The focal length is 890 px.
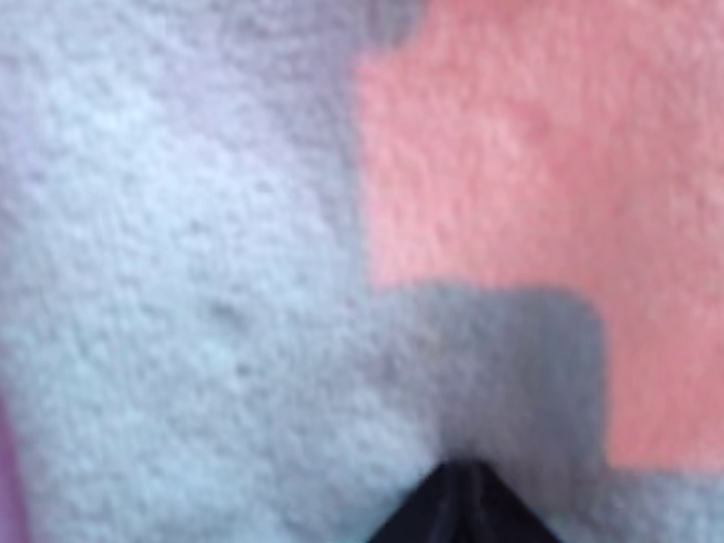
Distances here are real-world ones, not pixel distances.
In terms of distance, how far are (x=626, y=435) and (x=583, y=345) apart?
0.01 m

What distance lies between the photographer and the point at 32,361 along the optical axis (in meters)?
0.12

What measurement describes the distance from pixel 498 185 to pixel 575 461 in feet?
0.14

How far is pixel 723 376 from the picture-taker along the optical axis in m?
0.13

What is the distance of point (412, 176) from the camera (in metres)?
0.13

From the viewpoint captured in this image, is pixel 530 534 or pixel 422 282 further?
pixel 422 282

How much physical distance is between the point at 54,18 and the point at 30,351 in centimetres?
4.4

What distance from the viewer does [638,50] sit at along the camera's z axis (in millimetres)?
128

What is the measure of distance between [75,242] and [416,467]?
0.06 m

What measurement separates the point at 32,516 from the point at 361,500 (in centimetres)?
4.4

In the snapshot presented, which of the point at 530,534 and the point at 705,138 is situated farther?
the point at 705,138

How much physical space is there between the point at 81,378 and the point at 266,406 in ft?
0.08

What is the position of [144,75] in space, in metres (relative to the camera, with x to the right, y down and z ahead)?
(-0.029, -0.026, 0.124)

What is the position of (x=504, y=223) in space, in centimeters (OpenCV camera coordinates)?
(2.1, -0.7, 13.0)

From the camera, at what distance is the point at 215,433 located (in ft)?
0.41

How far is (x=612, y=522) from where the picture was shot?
0.420 feet

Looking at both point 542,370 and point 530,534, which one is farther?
point 542,370

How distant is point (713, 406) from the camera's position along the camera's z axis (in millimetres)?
129

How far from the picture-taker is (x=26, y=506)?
12.4cm

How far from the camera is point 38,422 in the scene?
0.12 metres

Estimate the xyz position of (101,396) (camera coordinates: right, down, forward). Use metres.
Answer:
(-0.035, 0.017, 0.122)
